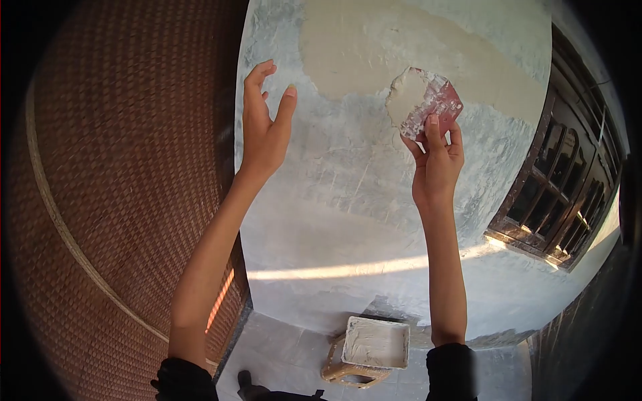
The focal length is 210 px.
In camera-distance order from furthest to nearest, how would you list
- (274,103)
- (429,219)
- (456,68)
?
(274,103) → (456,68) → (429,219)

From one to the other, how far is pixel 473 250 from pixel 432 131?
0.642 metres

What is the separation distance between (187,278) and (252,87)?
0.817 ft

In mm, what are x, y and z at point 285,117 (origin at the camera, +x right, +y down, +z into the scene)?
(-41, -102, 220)

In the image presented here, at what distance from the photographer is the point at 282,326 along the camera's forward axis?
1.324m

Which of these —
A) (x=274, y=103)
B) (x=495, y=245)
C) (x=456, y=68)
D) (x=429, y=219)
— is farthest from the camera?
(x=495, y=245)

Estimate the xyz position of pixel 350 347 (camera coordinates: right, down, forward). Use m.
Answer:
(0.152, 0.723, 0.852)

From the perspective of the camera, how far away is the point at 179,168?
0.507m

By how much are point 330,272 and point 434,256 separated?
0.662 meters

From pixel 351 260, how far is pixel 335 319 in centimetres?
64.8

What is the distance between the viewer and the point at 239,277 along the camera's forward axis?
123.4cm

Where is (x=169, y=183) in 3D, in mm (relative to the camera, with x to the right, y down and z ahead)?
(-439, -63, 477)

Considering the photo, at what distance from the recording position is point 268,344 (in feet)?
3.764

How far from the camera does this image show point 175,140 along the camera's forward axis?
44.9 centimetres

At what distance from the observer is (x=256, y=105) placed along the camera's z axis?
21.0 cm

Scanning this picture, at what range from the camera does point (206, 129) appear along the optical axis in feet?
1.901

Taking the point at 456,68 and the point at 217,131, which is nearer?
the point at 456,68

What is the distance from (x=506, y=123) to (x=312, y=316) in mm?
1422

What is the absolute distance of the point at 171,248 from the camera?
1.760 feet

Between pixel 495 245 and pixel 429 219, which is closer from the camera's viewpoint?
pixel 429 219

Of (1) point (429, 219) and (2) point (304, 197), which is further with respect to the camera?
(2) point (304, 197)

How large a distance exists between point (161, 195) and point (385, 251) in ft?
2.522

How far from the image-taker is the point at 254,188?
9.62 inches
